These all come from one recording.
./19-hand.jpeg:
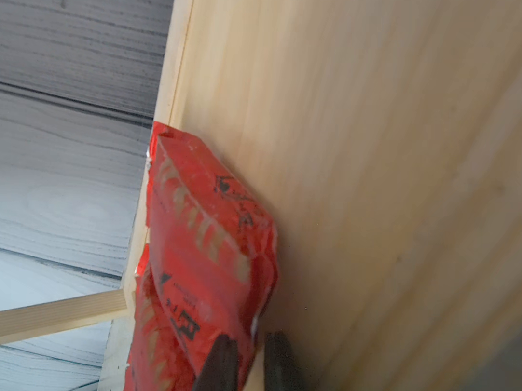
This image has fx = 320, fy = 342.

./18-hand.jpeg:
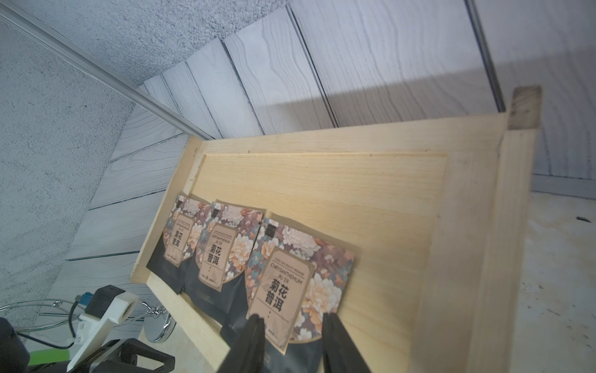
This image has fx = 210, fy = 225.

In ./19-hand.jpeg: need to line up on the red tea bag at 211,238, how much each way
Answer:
Centering the claw on the red tea bag at 211,238 means moving it 0.5 in left and 1.0 in up.
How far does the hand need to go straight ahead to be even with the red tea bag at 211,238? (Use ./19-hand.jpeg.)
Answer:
Measured along the approach axis, the fingertips are short of the red tea bag at 211,238 by 0.4 in.
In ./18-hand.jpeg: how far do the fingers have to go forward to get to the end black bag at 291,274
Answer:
The axial distance from the jaws to the end black bag at 291,274 is 1.6 in.
